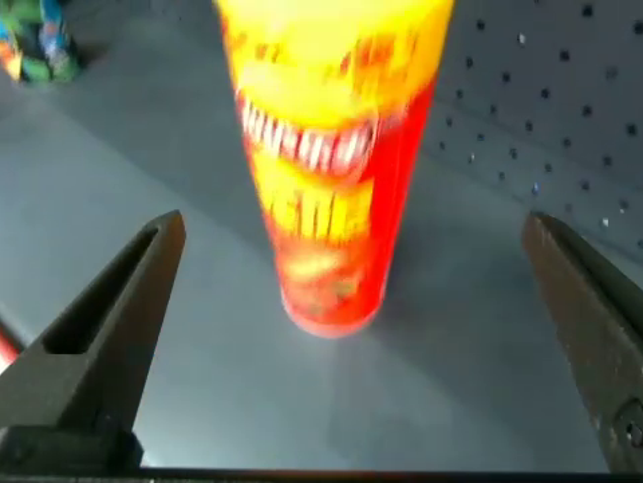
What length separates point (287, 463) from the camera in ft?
0.738

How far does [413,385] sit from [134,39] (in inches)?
15.96

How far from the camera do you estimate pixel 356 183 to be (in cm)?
14.4

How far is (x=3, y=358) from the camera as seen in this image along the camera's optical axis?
25.3 cm

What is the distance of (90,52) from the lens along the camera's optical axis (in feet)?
1.359

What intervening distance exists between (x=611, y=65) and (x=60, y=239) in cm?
34.7

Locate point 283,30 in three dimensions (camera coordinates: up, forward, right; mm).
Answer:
(48, 99, -9)

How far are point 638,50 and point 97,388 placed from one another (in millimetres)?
269

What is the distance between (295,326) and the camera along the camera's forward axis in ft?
0.868

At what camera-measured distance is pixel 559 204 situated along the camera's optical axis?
29.9cm

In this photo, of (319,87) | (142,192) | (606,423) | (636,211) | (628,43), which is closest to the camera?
(606,423)

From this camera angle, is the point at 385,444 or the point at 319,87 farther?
the point at 385,444

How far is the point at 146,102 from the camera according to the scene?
1.228 ft

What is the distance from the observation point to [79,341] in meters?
0.082

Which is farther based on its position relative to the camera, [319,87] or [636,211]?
[636,211]

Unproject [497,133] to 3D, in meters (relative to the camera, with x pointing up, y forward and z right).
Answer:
(0.072, 0.295, 0.118)

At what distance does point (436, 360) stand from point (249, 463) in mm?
117

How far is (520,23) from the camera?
242mm

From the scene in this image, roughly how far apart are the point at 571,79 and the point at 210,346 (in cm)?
25.5

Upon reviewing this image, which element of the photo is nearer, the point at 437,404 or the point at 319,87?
the point at 319,87

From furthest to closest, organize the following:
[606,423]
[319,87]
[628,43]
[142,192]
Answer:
[142,192] > [628,43] > [319,87] > [606,423]

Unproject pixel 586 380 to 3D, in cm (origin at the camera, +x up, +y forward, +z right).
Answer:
(-3.0, 9.4, 5.7)

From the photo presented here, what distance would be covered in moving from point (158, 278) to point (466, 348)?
204mm
